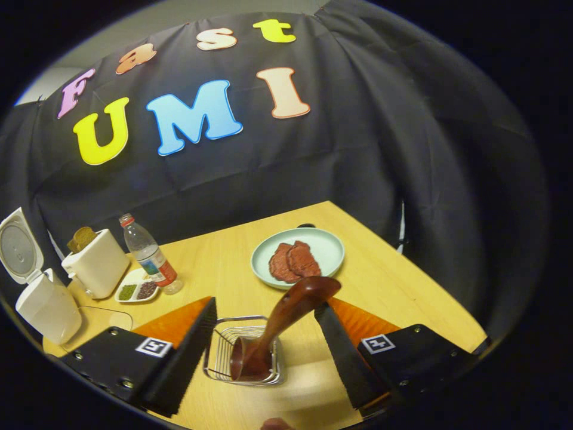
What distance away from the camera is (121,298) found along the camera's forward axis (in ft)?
1.034

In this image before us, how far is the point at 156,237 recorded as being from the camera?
0.675 m

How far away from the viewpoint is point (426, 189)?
515mm

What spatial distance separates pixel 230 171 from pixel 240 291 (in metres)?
0.497

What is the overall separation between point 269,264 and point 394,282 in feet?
0.840

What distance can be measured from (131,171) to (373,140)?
3.222 feet

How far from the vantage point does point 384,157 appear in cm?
64.2

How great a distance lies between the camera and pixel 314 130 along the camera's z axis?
691 mm

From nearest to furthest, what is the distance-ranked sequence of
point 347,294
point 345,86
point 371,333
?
point 371,333 → point 347,294 → point 345,86

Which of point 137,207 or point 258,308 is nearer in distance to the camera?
point 258,308

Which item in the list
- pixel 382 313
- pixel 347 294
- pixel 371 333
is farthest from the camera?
pixel 347 294

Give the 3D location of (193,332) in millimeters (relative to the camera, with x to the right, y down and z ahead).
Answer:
(-50, 76, 79)

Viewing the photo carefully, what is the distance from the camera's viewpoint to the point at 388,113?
1.781ft

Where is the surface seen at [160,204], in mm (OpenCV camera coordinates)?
(-494, -49, 642)

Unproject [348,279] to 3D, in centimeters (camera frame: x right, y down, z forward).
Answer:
(11.7, 13.3, 32.2)

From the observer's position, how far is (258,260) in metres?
0.414

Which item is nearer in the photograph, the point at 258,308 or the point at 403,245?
the point at 258,308

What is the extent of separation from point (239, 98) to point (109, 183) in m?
0.674

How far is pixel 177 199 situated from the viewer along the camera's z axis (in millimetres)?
655

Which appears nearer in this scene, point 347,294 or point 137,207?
point 347,294

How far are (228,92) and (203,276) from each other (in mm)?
725

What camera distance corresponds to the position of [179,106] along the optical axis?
539 millimetres

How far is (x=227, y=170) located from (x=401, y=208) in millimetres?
675
